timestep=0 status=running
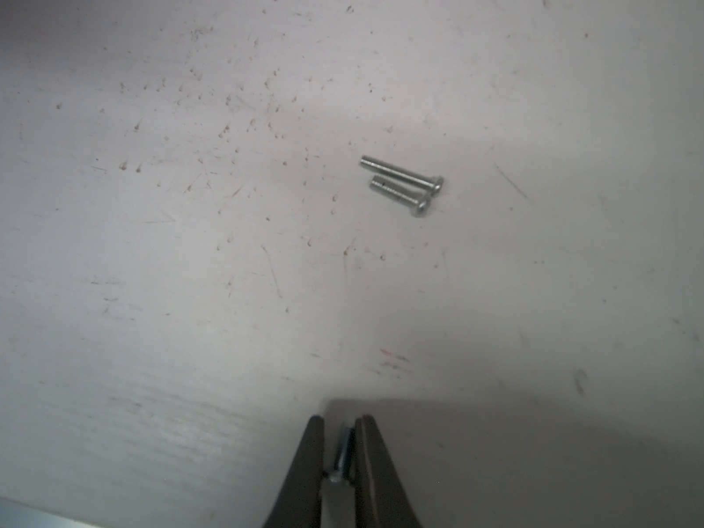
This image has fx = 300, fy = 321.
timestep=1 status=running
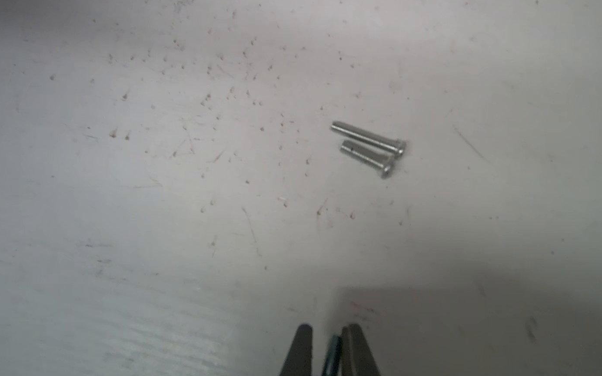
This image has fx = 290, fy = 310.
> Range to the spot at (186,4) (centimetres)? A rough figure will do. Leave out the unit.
15
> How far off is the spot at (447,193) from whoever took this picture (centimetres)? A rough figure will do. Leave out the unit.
12
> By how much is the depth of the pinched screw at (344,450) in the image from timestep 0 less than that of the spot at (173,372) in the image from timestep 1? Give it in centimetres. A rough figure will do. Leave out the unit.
2
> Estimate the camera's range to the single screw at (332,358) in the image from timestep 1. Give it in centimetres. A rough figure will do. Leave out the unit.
11
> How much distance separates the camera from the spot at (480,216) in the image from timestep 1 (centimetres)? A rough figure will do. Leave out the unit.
11
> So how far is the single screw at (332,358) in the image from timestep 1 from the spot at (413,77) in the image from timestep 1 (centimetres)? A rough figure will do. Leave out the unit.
11
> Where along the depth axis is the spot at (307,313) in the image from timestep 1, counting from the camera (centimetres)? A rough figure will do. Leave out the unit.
12
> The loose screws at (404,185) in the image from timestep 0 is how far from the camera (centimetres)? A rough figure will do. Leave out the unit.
12
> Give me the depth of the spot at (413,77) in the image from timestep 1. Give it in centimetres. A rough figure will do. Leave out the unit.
13
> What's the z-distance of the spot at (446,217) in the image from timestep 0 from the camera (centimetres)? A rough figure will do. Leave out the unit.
12
